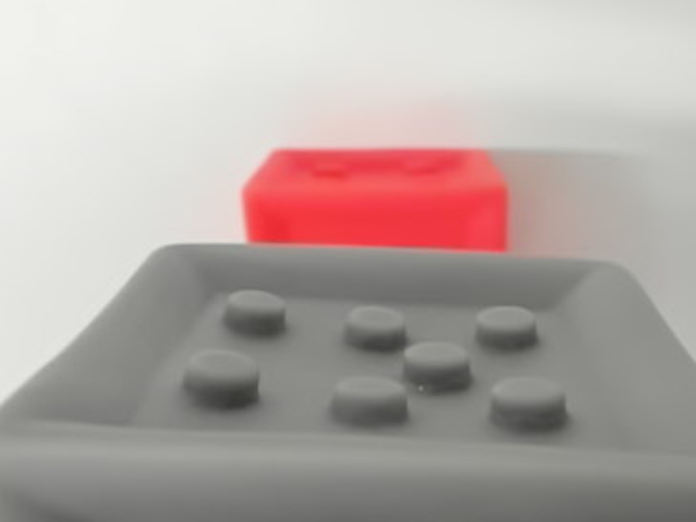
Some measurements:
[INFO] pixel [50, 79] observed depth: 24cm
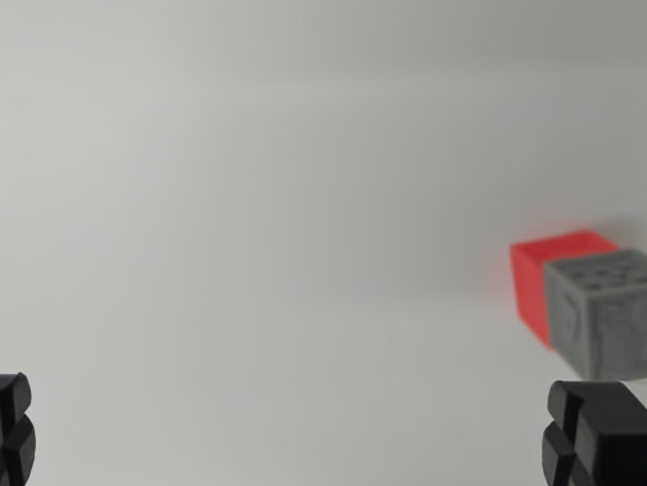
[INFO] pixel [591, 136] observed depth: 43cm
